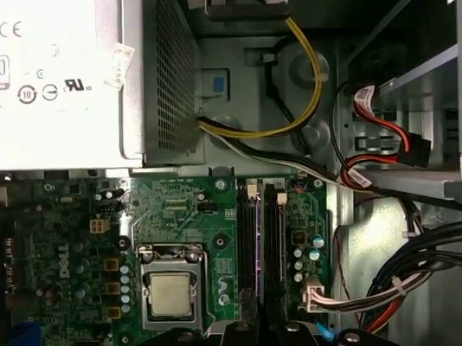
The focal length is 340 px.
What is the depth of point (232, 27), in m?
0.249
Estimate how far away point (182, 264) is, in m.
0.254
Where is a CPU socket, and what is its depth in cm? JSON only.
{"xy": [174, 268], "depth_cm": 25.4}
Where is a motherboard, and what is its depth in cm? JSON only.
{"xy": [125, 260], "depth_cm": 26.1}
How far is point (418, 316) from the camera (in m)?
0.274
